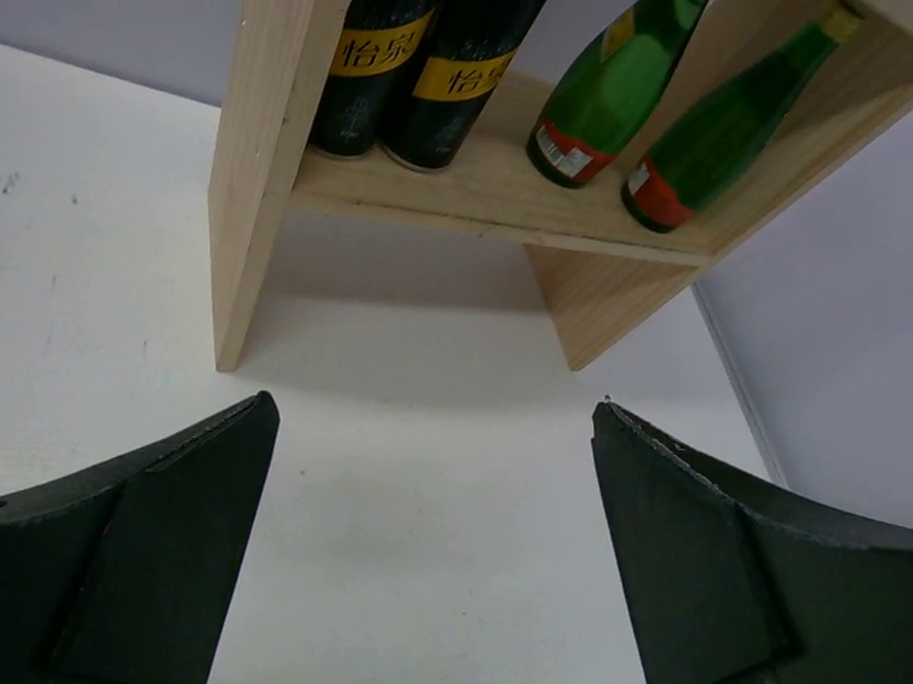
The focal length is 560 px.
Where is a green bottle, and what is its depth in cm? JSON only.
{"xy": [711, 146], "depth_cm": 40.4}
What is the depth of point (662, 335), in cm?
76.8
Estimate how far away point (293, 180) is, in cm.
30.1
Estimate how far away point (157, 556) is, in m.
0.092
